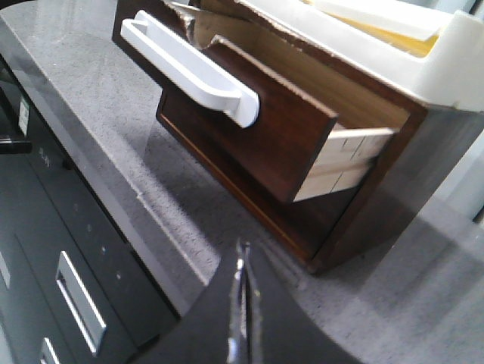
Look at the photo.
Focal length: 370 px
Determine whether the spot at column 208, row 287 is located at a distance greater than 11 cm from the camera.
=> no
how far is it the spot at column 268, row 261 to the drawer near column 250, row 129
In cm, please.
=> 20.7
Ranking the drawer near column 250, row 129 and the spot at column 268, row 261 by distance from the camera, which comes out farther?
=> drawer near column 250, row 129
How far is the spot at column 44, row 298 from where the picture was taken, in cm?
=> 69.3
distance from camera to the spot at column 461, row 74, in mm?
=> 329
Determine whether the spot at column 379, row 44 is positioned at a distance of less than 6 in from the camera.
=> no
